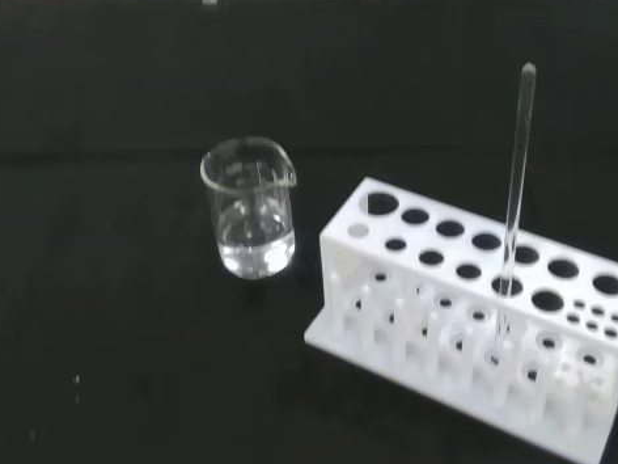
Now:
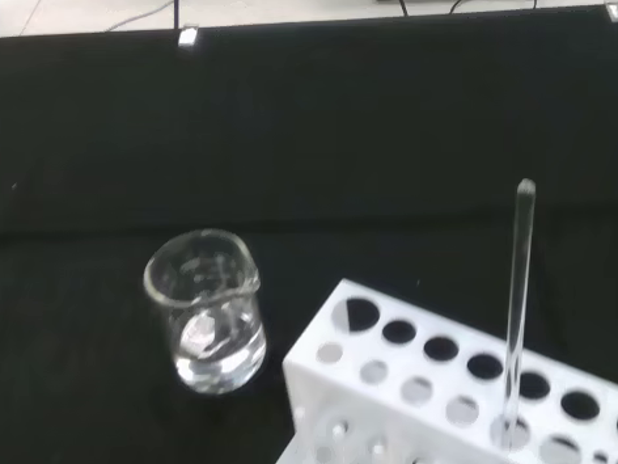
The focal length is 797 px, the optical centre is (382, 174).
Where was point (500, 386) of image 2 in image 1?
[499, 255]
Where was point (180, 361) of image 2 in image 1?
[224, 249]
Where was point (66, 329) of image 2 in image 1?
[120, 227]
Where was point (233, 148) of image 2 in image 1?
[258, 88]
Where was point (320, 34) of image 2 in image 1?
out of view
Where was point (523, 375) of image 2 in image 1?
[517, 247]
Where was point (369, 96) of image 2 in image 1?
[378, 48]
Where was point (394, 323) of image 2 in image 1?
[411, 210]
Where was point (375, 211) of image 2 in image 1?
[385, 141]
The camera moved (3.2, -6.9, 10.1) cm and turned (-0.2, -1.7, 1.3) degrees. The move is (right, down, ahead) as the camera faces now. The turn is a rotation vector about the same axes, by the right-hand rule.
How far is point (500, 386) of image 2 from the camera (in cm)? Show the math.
In image 1: (499, 255)
Lens distortion: small
Without the rotation = (499, 255) rotated by (0.2, 1.7, -1.3) degrees = (525, 250)
Disparity in y = 250 - 386 = -136 px
Pixels from centre = 250 - 174 = 76 px
Depth = (focal length * move down - pixels from centre * move ahead) / disparity = (797 * (-6.9) - 76 * 10.1) / (-136) = (-5499.3 - 767.6) / (-136) = -6266.9 / (-136) = 46.1 cm
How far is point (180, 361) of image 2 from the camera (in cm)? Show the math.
In image 1: (224, 249)
Lens distortion: small
Without the rotation = (224, 249) rotated by (0.2, 1.7, -1.3) degrees = (250, 249)
Disparity in y = 249 - 361 = -112 px
Pixels from centre = 249 - 174 = 75 px
Depth = (focal length * move down - pixels from centre * move ahead) / disparity = (797 * (-6.9) - 75 * 10.1) / (-112) = (-5499.3 - 757.5) / (-112) = -6256.8 / (-112) = 55.9 cm
